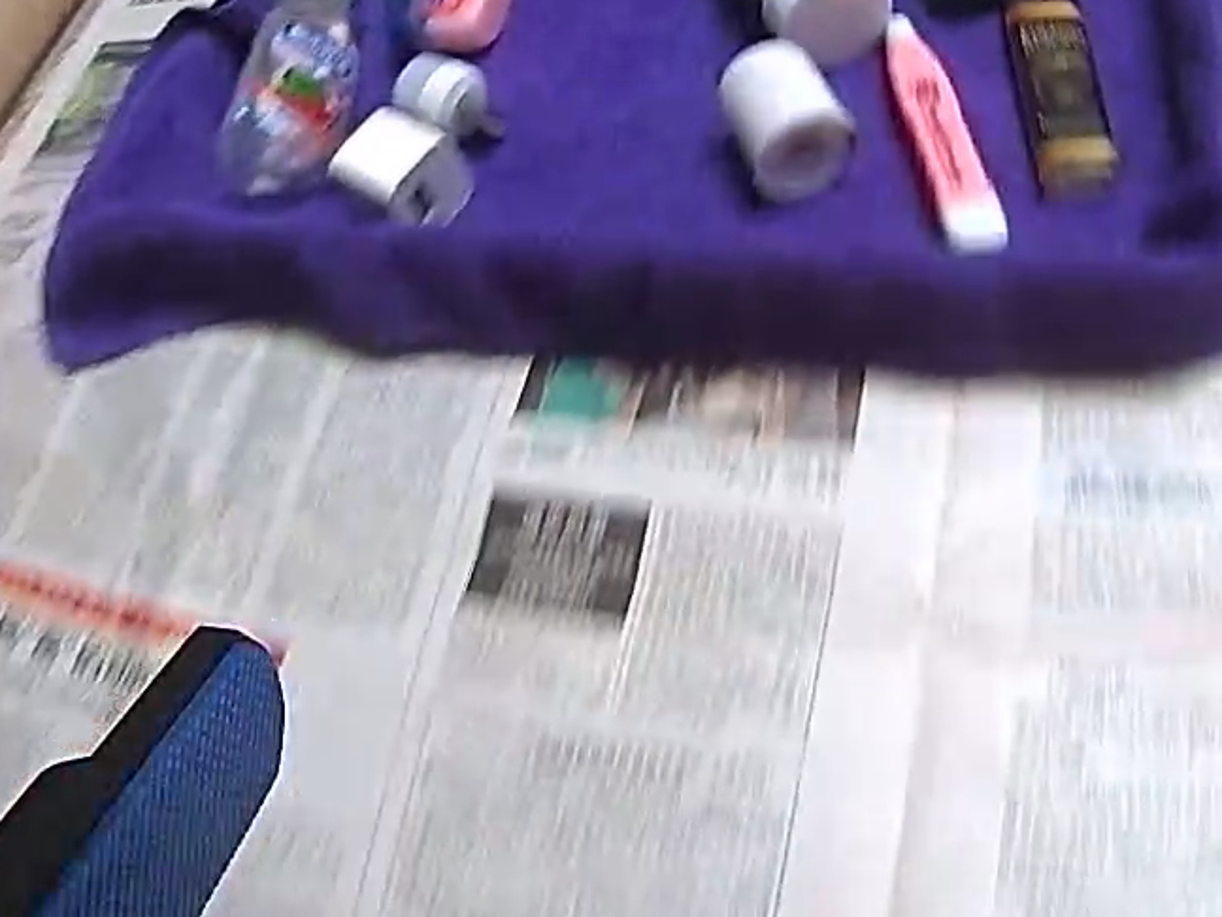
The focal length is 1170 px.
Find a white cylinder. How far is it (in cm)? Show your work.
Pixel: (791, 133)
Opposite edges: (755, 44), (819, 191)
Span in pixels = sqrt((819 - 755)^2 + (191 - 44)^2) = 160 px
Real span: about 4.4 cm
Distance = focal length * real span / span in pixels = 1170 * 4.4 / 160 = 32.2 cm
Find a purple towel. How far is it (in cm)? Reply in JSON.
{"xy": [613, 234], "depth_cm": 27.6}
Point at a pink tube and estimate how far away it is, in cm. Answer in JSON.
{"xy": [968, 208], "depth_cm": 29.3}
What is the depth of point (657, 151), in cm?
33.4
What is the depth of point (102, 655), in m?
0.270
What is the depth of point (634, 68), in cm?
35.5
